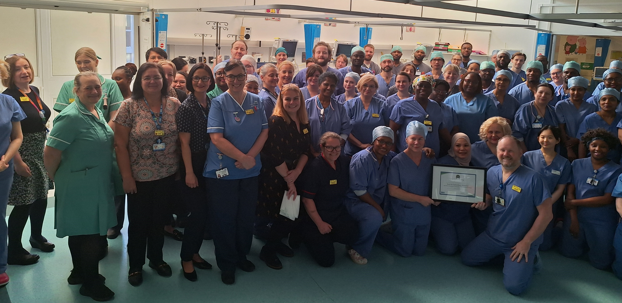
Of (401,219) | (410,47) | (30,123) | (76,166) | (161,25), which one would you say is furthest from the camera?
(410,47)

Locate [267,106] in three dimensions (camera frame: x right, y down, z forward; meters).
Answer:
(-0.40, -0.42, 4.06)

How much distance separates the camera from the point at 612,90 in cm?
450

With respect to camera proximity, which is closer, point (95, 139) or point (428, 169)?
point (95, 139)

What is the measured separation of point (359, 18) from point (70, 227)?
756 cm

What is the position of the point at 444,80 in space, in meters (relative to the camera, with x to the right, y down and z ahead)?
(1.44, -0.77, 4.77)

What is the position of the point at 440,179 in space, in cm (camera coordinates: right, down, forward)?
(112, 24, 382)

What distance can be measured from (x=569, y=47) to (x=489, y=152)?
8.47 m

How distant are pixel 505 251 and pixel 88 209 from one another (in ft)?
10.2

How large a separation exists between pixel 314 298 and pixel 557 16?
12.7 ft

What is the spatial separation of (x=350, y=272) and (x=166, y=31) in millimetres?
5296

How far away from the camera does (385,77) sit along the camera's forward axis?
6062 millimetres

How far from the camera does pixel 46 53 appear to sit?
7.00 meters

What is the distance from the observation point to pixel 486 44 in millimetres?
12352

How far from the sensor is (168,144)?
10.1 ft

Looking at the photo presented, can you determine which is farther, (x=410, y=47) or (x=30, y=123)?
(x=410, y=47)

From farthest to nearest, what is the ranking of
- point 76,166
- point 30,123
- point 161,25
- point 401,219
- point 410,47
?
point 410,47
point 161,25
point 401,219
point 30,123
point 76,166

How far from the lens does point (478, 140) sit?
4562mm

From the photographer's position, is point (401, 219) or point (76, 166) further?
point (401, 219)

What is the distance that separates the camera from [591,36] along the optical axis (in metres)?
10.4

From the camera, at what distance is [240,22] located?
938 centimetres

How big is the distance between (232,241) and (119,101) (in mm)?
1573

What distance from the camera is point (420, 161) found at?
391 centimetres
